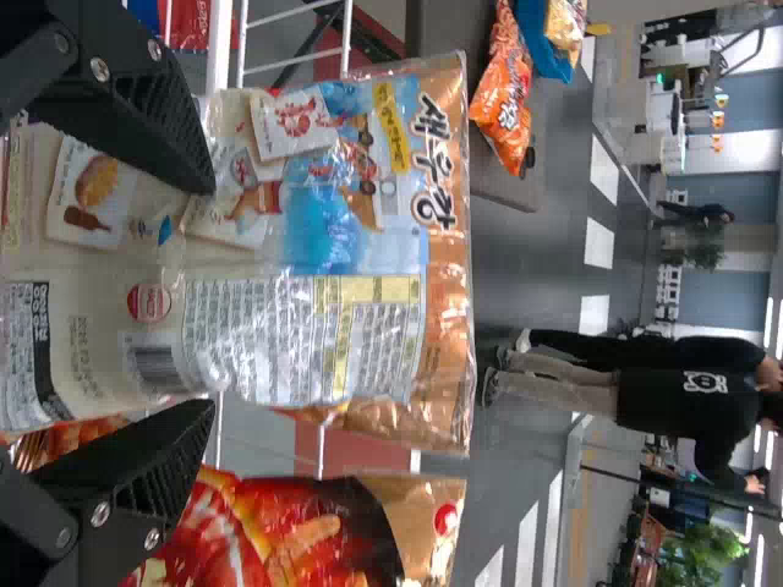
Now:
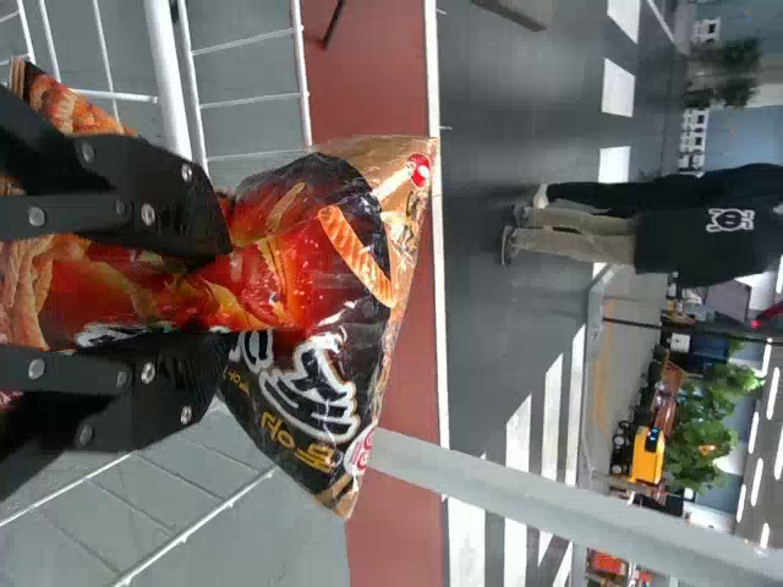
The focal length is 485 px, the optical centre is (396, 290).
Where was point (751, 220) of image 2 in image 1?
[725, 385]
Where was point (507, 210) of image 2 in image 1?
[490, 351]
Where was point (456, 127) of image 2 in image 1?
hidden
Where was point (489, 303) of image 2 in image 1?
hidden
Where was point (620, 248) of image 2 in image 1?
[601, 399]
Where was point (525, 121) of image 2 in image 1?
[512, 268]
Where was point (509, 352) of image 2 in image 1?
[483, 497]
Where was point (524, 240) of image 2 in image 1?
[505, 383]
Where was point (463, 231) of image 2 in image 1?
hidden
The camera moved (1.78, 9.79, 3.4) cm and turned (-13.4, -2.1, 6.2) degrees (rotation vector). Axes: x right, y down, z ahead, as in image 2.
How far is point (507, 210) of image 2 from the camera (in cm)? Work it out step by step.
Same point in image 1: (490, 351)
Lens distortion: small
With the camera's turn undone = (490, 351) rotated by (13.4, 2.1, -6.2) degrees = (509, 226)
Disparity in y = 226 - 210 = 16 px
Pixels from centre = 226 - 290 = -64 px
Depth = (focal length * move down - pixels from centre * move ahead) / disparity = (485 * 9.79 - (-64) * 3.4) / 16 = (4748.15 - (-217.6)) / 16 = 4965.75 / 16 = 310.4 cm
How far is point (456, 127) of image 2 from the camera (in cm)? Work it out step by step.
Same point in image 1: hidden, so can't triangulate
Depth by eye ~ 253.1 cm
